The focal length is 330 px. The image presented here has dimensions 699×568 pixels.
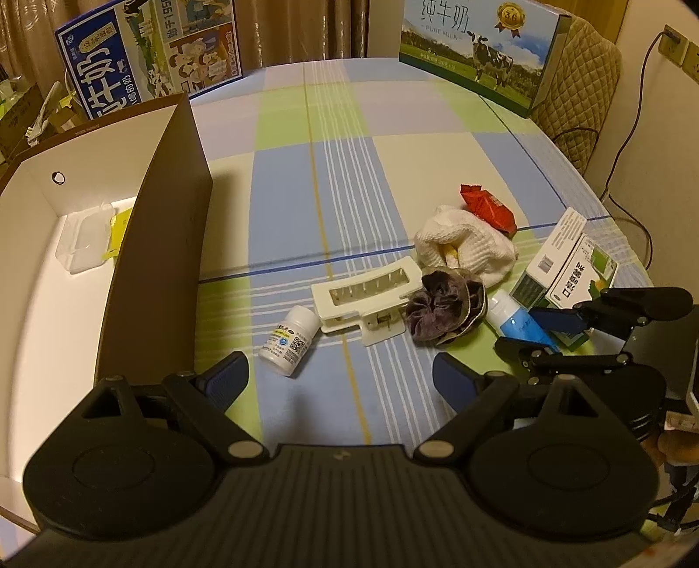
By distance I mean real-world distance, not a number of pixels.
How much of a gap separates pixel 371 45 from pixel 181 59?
3.473 feet

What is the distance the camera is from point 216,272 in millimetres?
270

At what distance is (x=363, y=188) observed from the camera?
0.326 meters

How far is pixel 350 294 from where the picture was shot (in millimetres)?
233

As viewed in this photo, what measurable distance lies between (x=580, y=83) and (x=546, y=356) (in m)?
0.774

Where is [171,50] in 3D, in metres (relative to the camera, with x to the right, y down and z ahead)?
(-0.260, -0.345, 0.355)

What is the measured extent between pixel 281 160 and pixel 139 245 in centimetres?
22.8

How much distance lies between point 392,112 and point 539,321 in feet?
1.104

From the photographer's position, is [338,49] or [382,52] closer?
[382,52]

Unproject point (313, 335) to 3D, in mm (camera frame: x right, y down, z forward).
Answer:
(-20, 42, 230)

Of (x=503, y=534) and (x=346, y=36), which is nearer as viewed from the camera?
(x=503, y=534)

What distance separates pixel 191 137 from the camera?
25.6 centimetres

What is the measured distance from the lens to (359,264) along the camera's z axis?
0.277m

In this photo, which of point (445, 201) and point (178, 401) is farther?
point (445, 201)

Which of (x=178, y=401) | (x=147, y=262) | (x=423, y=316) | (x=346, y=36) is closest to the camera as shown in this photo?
(x=178, y=401)

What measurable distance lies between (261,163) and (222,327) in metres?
0.198

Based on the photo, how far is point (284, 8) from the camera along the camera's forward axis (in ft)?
3.376

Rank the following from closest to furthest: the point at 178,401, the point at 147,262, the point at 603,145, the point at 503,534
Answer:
the point at 503,534
the point at 178,401
the point at 147,262
the point at 603,145

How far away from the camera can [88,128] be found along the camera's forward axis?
22.7 cm

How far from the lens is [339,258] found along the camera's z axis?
0.918ft

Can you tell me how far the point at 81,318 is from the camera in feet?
0.778

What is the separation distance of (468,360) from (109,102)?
570 mm

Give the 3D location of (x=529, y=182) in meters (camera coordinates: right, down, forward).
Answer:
(0.232, -0.117, 0.343)
